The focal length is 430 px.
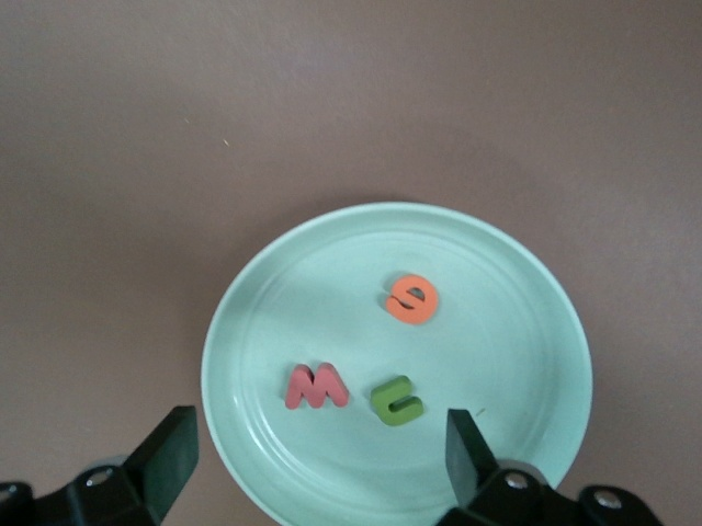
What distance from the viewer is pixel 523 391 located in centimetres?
23.1

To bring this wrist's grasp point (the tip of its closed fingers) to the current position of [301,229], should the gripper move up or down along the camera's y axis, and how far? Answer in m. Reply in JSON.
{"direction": "up", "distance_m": 0.076}

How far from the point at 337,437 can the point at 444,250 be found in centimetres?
12.6

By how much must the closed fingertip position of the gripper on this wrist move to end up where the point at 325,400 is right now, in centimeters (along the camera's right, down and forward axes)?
(-0.6, 1.8, 7.9)

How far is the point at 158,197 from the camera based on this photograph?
0.232 meters

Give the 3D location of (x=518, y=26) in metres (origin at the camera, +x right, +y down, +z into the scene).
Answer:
(0.080, -0.115, 0.204)

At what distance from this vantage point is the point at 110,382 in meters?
0.257

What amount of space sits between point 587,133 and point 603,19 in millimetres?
52

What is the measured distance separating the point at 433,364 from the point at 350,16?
0.186m

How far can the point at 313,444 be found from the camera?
24.9 cm

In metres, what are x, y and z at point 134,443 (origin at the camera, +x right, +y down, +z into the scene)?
(-0.138, 0.112, 0.265)

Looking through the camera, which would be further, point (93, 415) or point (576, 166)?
point (93, 415)

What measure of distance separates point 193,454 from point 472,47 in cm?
21.5

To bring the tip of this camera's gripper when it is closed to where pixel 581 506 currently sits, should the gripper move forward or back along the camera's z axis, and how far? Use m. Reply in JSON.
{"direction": "back", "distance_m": 0.067}

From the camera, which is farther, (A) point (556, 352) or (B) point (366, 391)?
(B) point (366, 391)

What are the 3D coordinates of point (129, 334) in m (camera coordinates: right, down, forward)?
(-0.133, 0.042, 0.250)

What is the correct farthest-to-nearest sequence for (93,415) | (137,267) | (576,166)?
(93,415), (137,267), (576,166)

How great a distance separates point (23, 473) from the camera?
275mm

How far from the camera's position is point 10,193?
238 mm

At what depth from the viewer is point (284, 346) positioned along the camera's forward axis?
0.778 feet

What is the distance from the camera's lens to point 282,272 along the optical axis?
0.221 m

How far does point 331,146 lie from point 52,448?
26.1cm

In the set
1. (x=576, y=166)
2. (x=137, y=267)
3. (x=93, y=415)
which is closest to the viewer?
(x=576, y=166)

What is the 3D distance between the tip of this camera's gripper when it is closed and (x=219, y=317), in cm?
8.2

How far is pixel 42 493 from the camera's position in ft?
0.909

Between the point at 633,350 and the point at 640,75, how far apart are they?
14.2 centimetres

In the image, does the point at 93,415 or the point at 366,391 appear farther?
the point at 93,415
